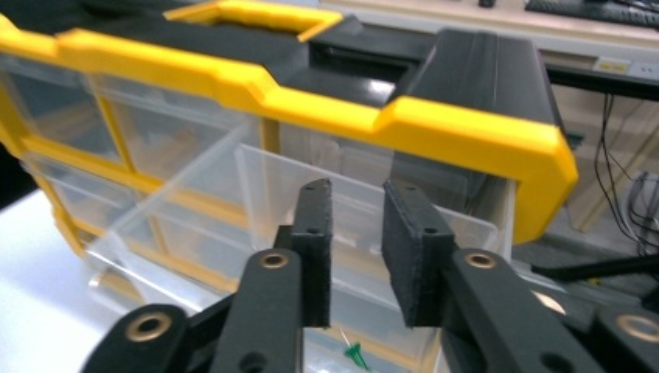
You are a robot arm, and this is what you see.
pixel (294,47) depth (centimeters): 18.8
depth of pixel (440,257) (centimeters): 7.6
sensor-to-pixel (523,137) distance (centimeters): 12.2
pixel (523,137) to pixel (401,30) dist (centimeters): 120.0
